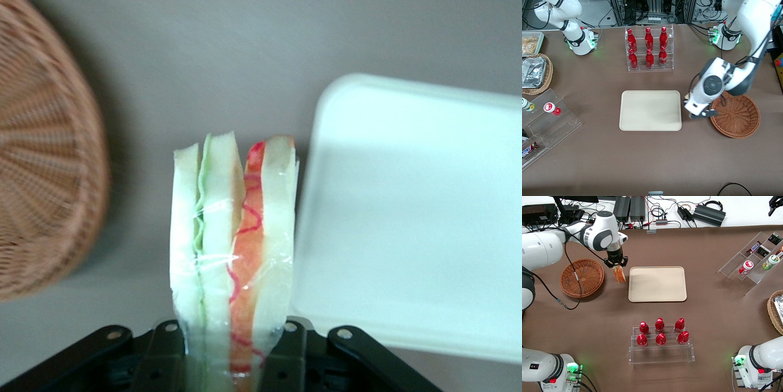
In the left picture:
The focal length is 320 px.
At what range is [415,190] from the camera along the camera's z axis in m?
0.297

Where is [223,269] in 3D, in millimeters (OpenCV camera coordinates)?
(-14, 25, 113)

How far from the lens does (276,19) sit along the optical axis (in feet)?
0.842

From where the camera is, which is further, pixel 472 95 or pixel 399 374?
pixel 472 95

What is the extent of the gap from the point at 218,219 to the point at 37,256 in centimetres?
27.4

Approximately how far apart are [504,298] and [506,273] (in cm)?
3.1

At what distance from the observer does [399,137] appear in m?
0.282

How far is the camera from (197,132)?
28.6cm

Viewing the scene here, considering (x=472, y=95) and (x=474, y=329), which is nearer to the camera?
(x=472, y=95)

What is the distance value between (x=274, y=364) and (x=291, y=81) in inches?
9.25

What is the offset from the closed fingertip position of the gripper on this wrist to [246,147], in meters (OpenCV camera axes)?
(-0.003, -0.101, 0.127)

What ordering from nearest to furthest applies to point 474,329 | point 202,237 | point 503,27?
point 202,237
point 503,27
point 474,329

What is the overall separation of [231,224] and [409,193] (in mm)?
238

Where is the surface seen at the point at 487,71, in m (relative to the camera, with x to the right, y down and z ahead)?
(0.188, -0.107, 0.263)

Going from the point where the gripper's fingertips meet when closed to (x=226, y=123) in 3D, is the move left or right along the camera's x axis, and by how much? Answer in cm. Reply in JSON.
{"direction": "left", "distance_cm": 2.1}

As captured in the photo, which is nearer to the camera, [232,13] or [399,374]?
[399,374]

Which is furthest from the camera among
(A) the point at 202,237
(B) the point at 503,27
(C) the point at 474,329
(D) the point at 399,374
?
(C) the point at 474,329

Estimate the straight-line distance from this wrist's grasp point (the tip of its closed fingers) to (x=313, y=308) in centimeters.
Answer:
20.2

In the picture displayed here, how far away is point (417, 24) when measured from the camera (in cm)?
25.4

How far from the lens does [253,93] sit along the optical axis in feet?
0.903

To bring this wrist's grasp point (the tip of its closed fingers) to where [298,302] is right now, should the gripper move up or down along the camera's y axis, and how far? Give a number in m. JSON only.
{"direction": "down", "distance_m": 0.058}

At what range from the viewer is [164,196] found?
0.998ft

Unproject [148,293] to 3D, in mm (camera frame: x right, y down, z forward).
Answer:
(-125, 102, 344)

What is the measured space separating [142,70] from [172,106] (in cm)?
3.8

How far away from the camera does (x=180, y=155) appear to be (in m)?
0.125

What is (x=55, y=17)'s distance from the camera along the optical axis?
0.843 ft

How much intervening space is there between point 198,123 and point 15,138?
0.537 feet
